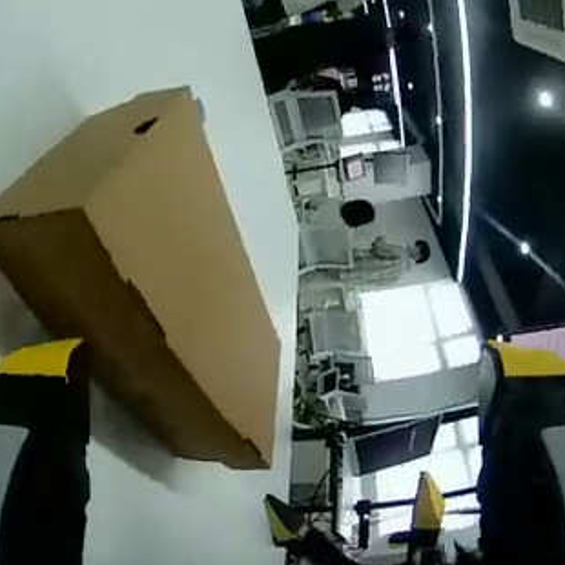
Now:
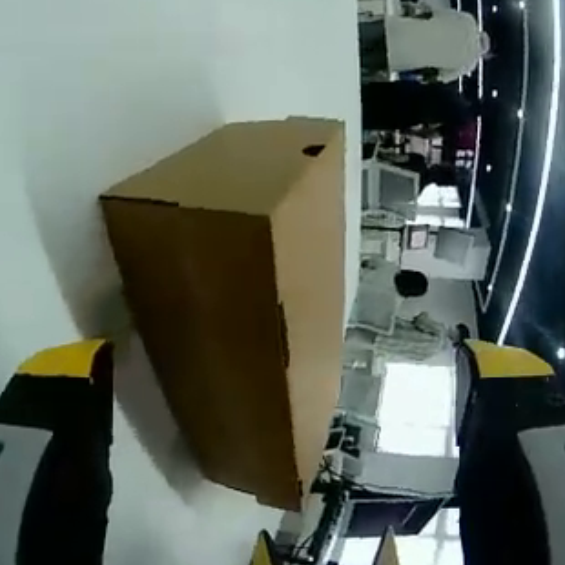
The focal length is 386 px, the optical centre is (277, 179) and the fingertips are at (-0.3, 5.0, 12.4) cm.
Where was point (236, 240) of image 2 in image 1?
[75, 237]
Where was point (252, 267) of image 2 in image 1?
[95, 257]
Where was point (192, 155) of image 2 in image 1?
[52, 158]
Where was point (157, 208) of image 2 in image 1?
[10, 223]
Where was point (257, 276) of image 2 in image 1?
[103, 266]
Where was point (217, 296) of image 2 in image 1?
[85, 289]
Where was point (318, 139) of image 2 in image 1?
[152, 113]
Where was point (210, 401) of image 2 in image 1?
[136, 385]
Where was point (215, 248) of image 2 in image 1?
[62, 249]
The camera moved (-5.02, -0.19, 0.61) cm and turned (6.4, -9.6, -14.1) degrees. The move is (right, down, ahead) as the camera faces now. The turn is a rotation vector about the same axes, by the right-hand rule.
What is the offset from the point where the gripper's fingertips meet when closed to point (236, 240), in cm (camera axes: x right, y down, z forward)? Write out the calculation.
In image 1: (75, 237)
Lens distortion: too large to triangulate
Depth by eye ≈ 15.2 cm
Right of the camera = (x − centre x) × depth ÷ focal length = (236 − 277) × 15.2 ÷ 386 = -1.6 cm
Down from the camera = (y − centre y) × depth ÷ focal length = (240 − 179) × 15.2 ÷ 386 = 2.4 cm
From the fingertips = (right, down, depth) − fingertips = (-1.6, 2.4, 15.2) − (-0.3, 5.0, 12.4) = (-1.3, -2.6, 2.8) cm
Is that point where the fingertips would close? no
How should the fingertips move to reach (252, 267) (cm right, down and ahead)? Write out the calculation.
In image 1: (95, 257)
Lens distortion: too large to triangulate
Depth by eye ≈ 15.4 cm
Right of the camera = (x − centre x) × depth ÷ focal length = (252 − 277) × 15.4 ÷ 386 = -1.0 cm
Down from the camera = (y − centre y) × depth ÷ focal length = (267 − 179) × 15.4 ÷ 386 = 3.5 cm
From the fingertips = (right, down, depth) − fingertips = (-1.0, 3.5, 15.4) − (-0.3, 5.0, 12.4) = (-0.7, -1.5, 3.0) cm
Is that point where the fingertips would close? no
